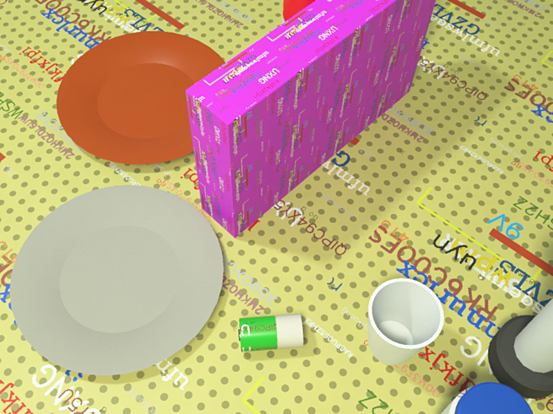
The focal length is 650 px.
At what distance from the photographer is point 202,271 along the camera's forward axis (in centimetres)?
67.9

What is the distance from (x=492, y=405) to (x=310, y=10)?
1.277 ft

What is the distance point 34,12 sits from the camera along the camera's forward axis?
0.90 meters

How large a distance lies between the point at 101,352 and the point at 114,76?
372 millimetres

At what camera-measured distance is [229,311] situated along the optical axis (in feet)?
2.19

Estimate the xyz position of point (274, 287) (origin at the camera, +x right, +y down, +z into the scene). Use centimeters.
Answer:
(-0.2, 8.5, 68.4)

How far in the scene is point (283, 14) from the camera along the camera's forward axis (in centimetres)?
74.9

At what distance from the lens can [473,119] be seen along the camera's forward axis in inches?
32.01

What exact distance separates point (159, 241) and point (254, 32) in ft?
1.13

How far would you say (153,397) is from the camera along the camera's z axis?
24.39 inches

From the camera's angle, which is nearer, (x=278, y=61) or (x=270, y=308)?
(x=278, y=61)

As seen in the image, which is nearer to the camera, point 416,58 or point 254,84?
point 254,84

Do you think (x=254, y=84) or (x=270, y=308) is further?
(x=270, y=308)

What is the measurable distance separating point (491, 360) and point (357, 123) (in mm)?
305

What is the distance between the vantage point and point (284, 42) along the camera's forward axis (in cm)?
60.0

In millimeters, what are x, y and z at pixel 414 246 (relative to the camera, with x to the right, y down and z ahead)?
(152, 44, 714)

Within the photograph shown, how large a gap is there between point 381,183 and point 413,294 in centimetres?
17.9

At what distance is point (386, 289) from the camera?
611 mm

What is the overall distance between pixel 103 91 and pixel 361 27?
1.186ft

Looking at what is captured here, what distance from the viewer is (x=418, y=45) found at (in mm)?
755

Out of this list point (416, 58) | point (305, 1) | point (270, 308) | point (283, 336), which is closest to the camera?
point (283, 336)

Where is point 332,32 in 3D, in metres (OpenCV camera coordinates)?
(0.053, -0.164, 0.609)

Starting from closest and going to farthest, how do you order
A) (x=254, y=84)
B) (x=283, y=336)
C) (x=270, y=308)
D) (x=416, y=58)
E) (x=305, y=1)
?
(x=254, y=84) → (x=283, y=336) → (x=270, y=308) → (x=305, y=1) → (x=416, y=58)
